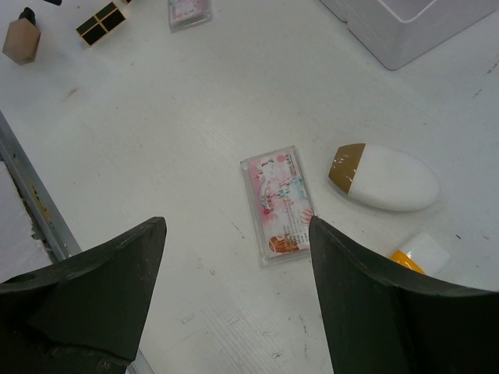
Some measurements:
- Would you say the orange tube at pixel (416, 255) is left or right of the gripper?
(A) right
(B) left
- A
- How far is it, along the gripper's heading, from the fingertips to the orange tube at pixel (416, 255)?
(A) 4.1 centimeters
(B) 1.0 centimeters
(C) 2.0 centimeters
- A
